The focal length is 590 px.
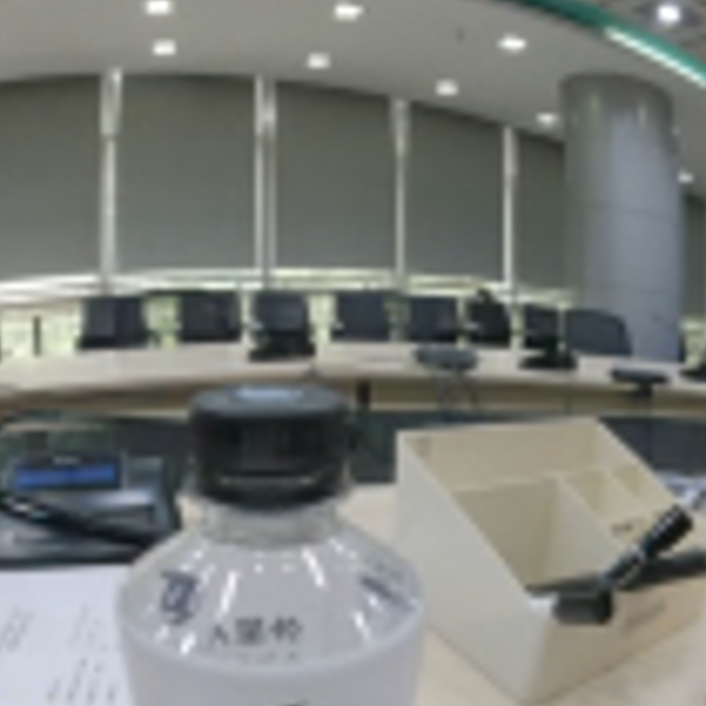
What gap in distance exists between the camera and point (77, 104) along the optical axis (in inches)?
173.28

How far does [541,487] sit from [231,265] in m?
4.94

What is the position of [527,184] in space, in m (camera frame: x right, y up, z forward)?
(2.023, 2.035, 6.429)

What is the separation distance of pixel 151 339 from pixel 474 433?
4.37 m

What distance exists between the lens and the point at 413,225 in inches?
231.67

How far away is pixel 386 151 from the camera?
18.696ft

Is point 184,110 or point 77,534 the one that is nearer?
point 77,534

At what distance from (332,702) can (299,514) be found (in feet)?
0.11

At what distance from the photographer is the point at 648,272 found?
4024mm

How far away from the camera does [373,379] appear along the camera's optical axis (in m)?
1.71

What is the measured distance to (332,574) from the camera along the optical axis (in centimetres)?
9.6

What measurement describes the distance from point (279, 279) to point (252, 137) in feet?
4.49

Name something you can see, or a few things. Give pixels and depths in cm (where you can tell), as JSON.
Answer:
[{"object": "open cardboard box", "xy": [547, 541], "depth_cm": 40.5}, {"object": "water bottle", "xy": [272, 702]}, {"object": "papers", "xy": [23, 642], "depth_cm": 29.8}]

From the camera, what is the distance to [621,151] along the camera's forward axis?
4.04m

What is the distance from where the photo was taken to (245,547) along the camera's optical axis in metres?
0.10

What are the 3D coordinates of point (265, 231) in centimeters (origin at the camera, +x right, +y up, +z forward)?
(-75.5, 112.3, 524.2)

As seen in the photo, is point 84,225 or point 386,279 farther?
point 386,279

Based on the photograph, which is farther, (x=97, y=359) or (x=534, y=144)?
(x=534, y=144)
